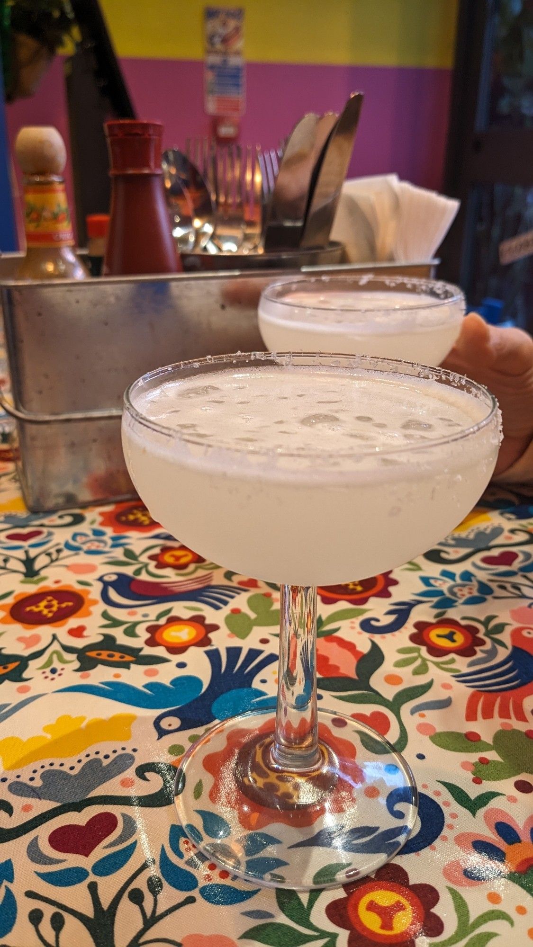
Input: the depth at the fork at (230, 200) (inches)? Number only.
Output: 25.4
